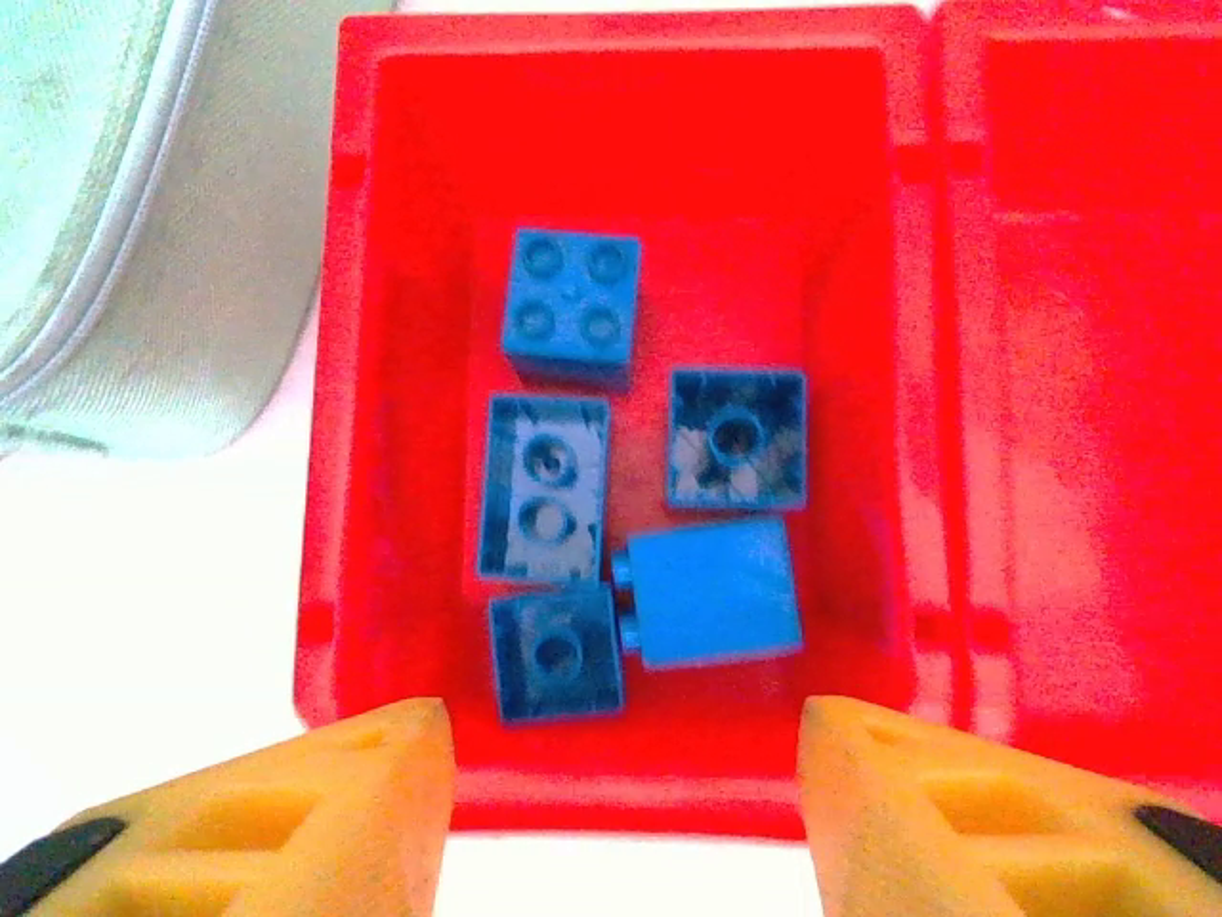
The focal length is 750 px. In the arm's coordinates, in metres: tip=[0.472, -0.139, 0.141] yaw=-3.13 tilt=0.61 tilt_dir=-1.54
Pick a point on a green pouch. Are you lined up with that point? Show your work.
Green pouch: pixel (153, 230)
Where the gripper would land if lowered vertically: (630, 661)
Gap right in the picture ~ -0.100 m
Gap up in the picture ~ 0.093 m
Picture right, in the arm's axes = (cos(yaw), sin(yaw)) = (cos(-3.13), sin(-3.13)) = (-1.000, -0.012)
Picture up, in the arm's axes = (-sin(yaw), cos(yaw)) = (0.012, -1.000)
Move = gap right * picture right + gap up * picture up = -0.100 * (-1.000, -0.012) + 0.093 * (0.012, -1.000) = (0.101, -0.092) m
Target = tip + move = (0.472, -0.139) + (0.101, -0.092) = (0.573, -0.231) m
Distance to move = sqrt(0.101**2 + (-0.092)**2) = 0.137 m
Lined up (within 0.02 m)? 0.137 >= 0.02, so no
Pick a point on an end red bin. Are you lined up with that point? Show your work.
End red bin: pixel (363, 383)
Where the gripper would land if lowered vertically: (630, 661)
Gap right in the picture ~ -0.051 m
Gap up in the picture ~ 0.058 m
Picture right, in the arm's axes = (cos(yaw), sin(yaw)) = (cos(-3.13), sin(-3.13)) = (-1.000, -0.012)
Picture up, in the arm's axes = (-sin(yaw), cos(yaw)) = (0.012, -1.000)
Move = gap right * picture right + gap up * picture up = -0.051 * (-1.000, -0.012) + 0.058 * (0.012, -1.000) = (0.052, -0.057) m
Target = tip + move = (0.472, -0.139) + (0.052, -0.057) = (0.524, -0.196) m
Distance to move = sqrt(0.052**2 + (-0.057)**2) = 0.077 m
Lined up (within 0.02 m)? 0.077 >= 0.02, so no
